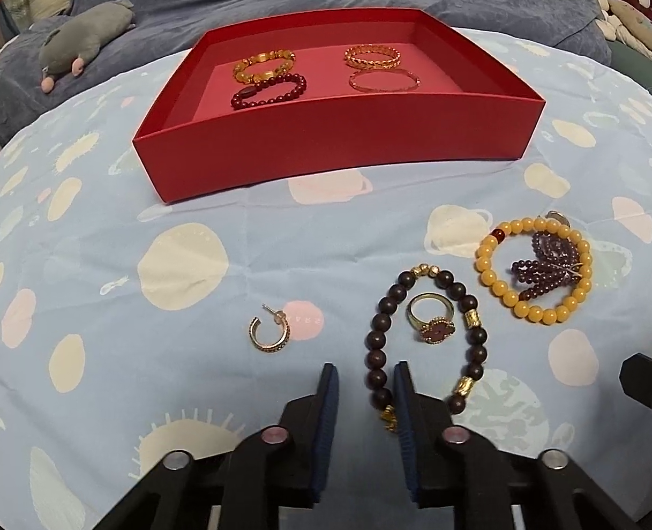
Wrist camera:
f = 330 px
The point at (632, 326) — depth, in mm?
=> 118 millimeters
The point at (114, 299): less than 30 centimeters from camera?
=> Yep
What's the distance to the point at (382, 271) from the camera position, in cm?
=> 15.0 centimeters
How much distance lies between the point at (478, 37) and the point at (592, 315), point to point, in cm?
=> 44.3 centimeters
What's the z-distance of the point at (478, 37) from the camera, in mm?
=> 364 millimeters
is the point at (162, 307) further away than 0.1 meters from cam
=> Yep
